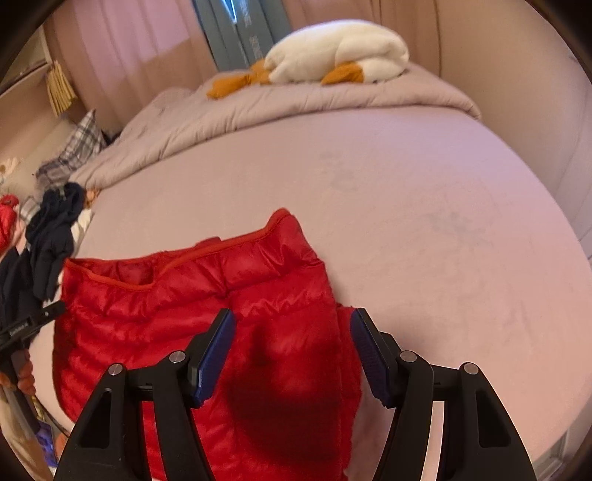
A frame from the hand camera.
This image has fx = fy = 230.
Prompt: For the log: distance between point (315,110) and point (112,327) (m)? Number only.
Response: 0.651

Prompt: For the log: distance between point (416,430) and point (340,71) (m)? Number only.
Response: 0.748

Prompt: For the log: distance between point (417,223) and point (165,83) (m)? Number only.
Response: 1.543

